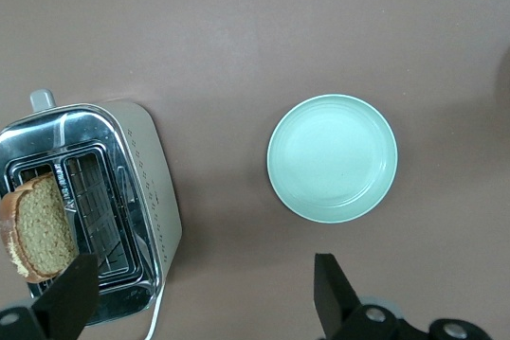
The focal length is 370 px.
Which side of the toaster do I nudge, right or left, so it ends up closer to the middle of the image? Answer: left
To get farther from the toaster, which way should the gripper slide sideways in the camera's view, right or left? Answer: right
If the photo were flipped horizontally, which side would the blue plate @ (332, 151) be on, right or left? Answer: left
